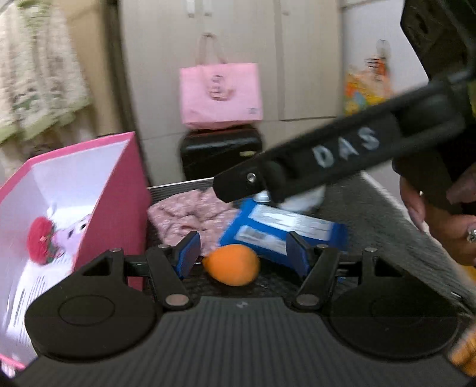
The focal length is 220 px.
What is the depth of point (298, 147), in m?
0.07
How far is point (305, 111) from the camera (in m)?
1.07
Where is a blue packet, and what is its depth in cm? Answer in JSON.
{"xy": [260, 227], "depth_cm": 23.7}
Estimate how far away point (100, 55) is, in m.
0.80
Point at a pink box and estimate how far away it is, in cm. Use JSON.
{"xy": [98, 179], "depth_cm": 28.0}
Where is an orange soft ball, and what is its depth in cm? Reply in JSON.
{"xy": [233, 265], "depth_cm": 18.3}
